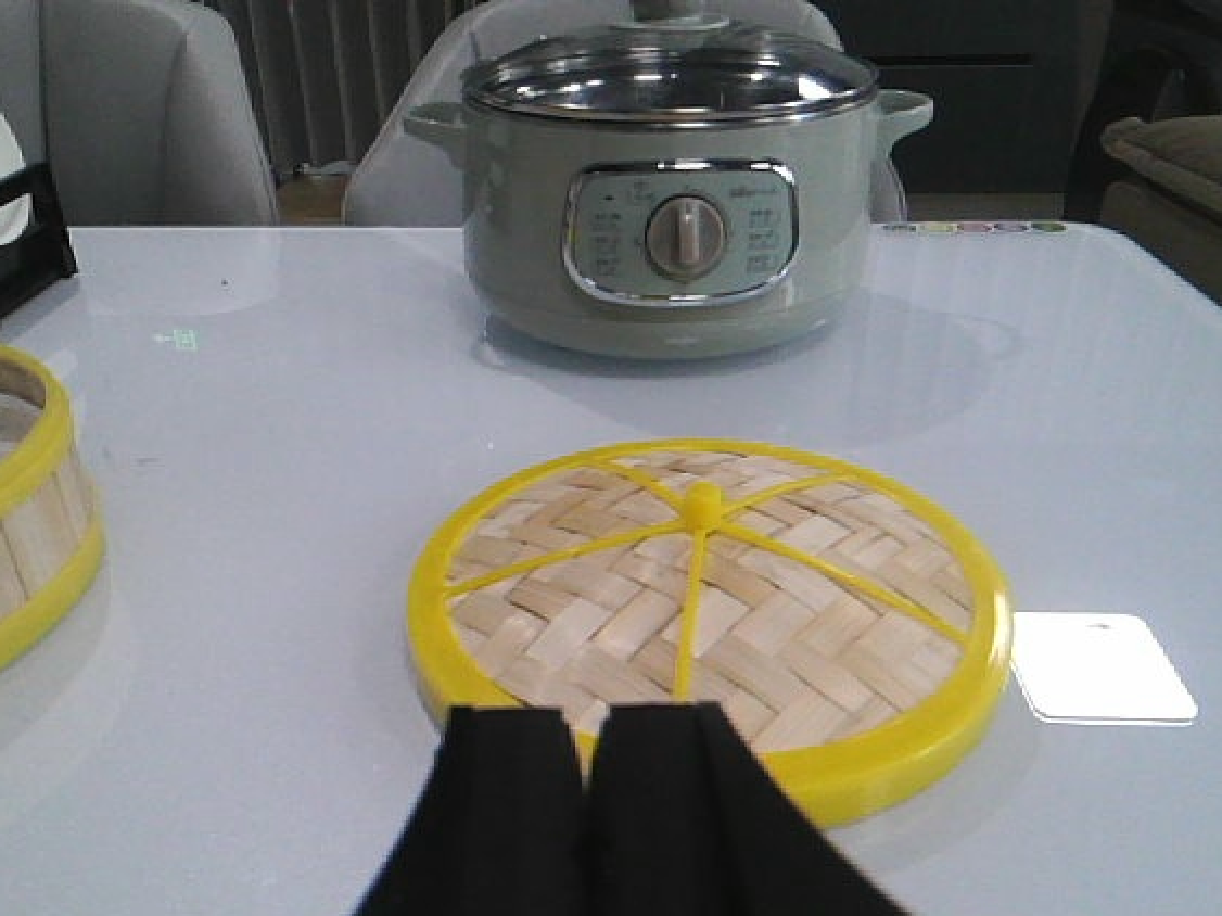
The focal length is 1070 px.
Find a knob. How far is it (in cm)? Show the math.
Pixel: (684, 237)
Edge pixels: (685, 196), (685, 278)
Apparent size = 278 - 196 = 82 px
Actual size ~ 4.0 cm
Depth = focal length * actual size / apparent size = 1070 * 4.0 / 82 = 52.2 cm
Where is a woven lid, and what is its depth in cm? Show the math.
Pixel: (786, 587)
Edge pixels: (438, 529), (1000, 690)
Apparent size = sqrt((1000 - 438)**2 + (690 - 529)**2) = 585 px
Actual size ~ 21.4 cm
Depth = focal length * actual size / apparent size = 1070 * 21.4 / 585 = 39.1 cm
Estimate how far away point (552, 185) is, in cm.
55.6
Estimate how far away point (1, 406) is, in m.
0.485
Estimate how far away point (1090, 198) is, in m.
1.835
